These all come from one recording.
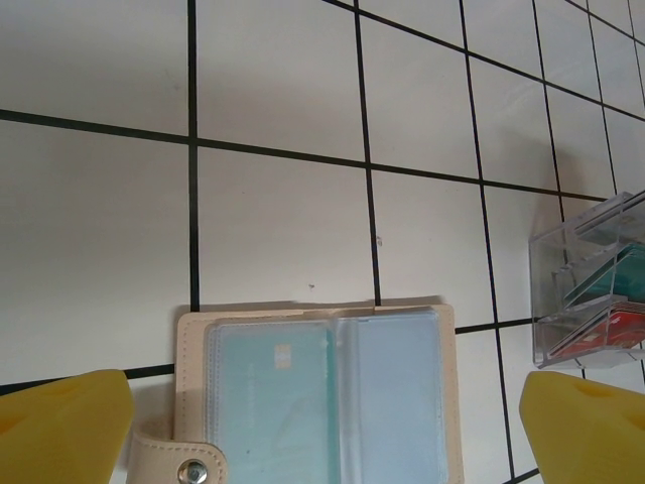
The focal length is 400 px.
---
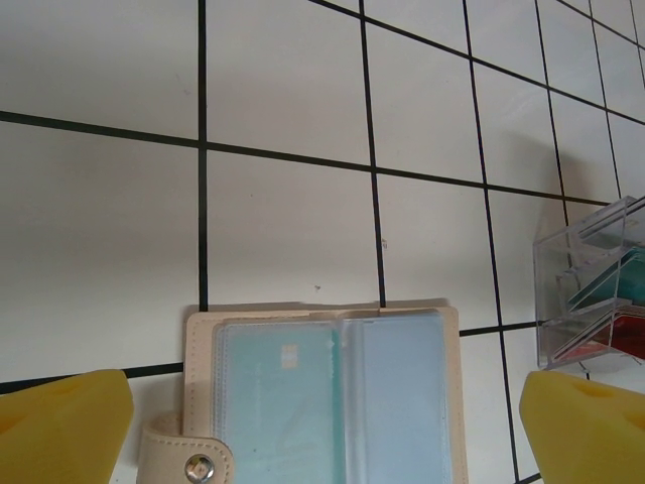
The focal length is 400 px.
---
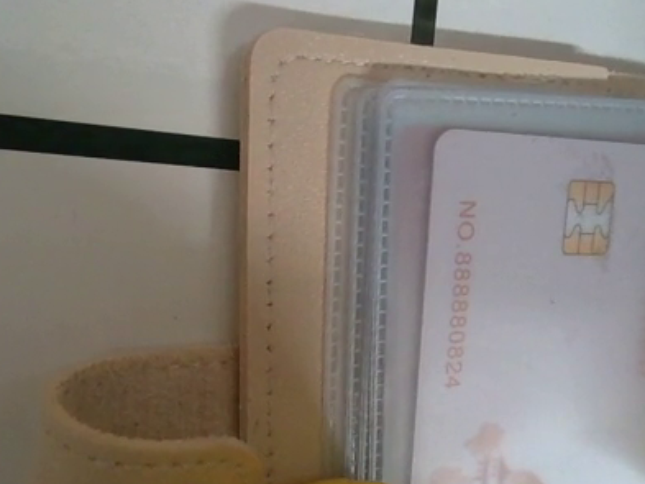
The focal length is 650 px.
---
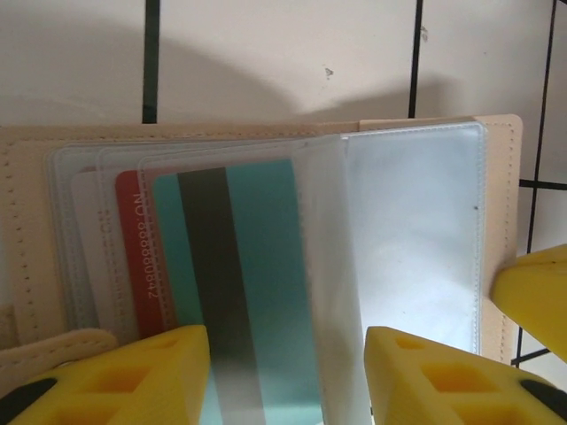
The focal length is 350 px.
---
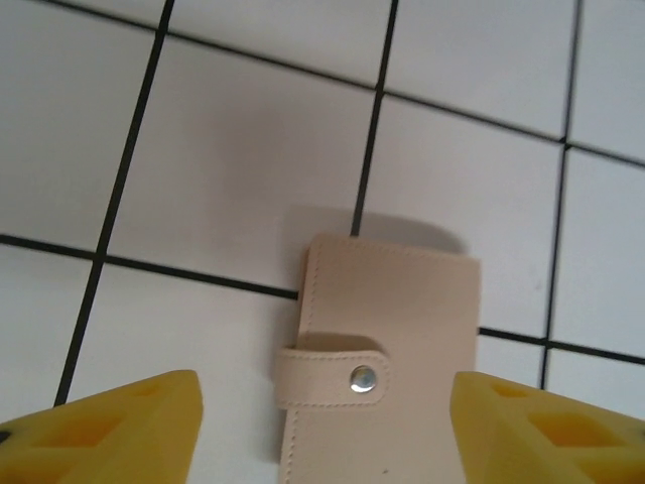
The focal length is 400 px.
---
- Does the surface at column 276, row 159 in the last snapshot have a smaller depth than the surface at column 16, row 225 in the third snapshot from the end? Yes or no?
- no
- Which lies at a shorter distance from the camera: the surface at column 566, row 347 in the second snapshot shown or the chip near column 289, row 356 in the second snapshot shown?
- the chip near column 289, row 356 in the second snapshot shown
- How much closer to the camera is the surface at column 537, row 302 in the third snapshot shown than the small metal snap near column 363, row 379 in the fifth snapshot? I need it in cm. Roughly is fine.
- 5 centimetres
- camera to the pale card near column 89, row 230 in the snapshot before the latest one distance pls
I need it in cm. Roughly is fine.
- 8 centimetres
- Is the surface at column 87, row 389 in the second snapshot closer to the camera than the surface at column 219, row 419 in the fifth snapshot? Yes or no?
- yes
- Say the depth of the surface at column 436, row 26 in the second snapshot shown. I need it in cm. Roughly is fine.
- 28 centimetres
